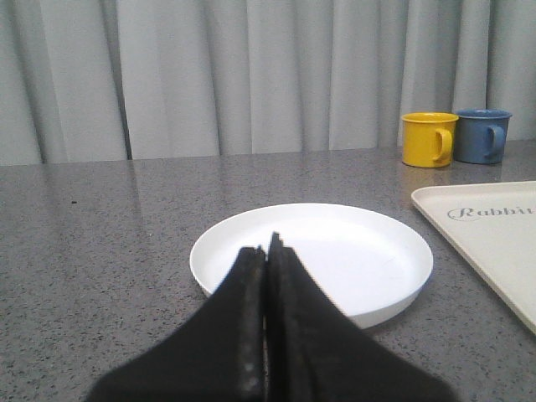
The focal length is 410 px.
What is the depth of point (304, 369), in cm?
6.6
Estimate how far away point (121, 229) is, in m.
0.436
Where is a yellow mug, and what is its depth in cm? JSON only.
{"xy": [429, 130], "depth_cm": 56.5}
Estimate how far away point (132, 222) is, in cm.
45.3
